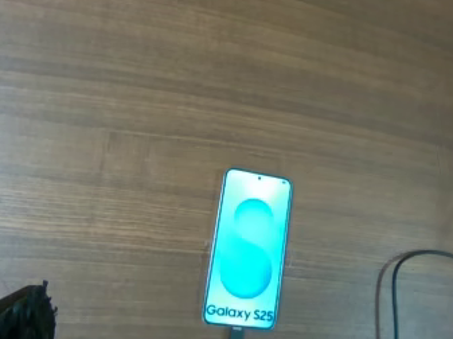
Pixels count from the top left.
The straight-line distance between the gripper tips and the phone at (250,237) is 0.33 metres.
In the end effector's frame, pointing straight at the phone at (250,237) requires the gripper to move down.
